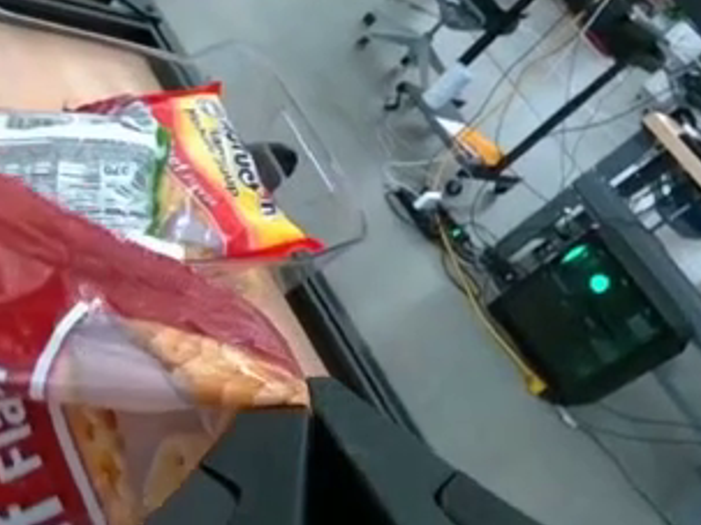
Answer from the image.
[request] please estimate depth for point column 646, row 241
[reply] 2.97 meters.
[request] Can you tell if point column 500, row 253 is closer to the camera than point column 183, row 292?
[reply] No.
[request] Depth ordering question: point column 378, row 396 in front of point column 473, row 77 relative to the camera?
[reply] Yes.
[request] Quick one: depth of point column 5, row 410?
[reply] 0.08 meters.
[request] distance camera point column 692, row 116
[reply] 3.23 meters.
